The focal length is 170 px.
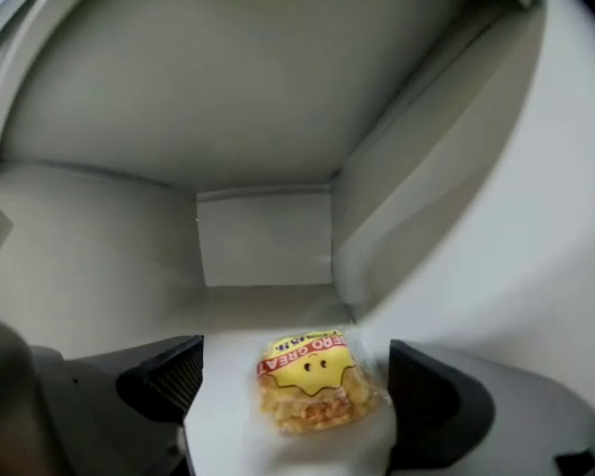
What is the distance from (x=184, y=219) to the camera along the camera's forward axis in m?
0.298

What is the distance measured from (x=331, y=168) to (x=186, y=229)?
11.44 inches

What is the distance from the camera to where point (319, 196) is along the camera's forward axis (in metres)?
0.335

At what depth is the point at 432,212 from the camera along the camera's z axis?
0.252ft

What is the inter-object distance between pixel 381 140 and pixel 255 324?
25.4 centimetres

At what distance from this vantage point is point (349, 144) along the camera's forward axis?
0.562 ft

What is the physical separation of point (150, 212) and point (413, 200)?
31.6 cm

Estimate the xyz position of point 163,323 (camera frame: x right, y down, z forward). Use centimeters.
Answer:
(-21.5, 13.2, 20.7)

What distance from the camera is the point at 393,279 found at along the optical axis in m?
0.114

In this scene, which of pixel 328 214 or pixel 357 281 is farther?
pixel 328 214

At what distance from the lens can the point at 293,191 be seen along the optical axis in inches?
13.15

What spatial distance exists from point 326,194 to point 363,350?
0.898 ft

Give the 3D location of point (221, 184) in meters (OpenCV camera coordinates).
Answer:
(-0.139, -0.101, 0.295)

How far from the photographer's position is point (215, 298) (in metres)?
0.303

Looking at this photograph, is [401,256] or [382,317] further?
[382,317]

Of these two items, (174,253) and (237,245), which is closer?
(174,253)

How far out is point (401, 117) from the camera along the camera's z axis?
0.298ft

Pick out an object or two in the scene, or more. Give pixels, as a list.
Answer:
- snack bag [314, 380]
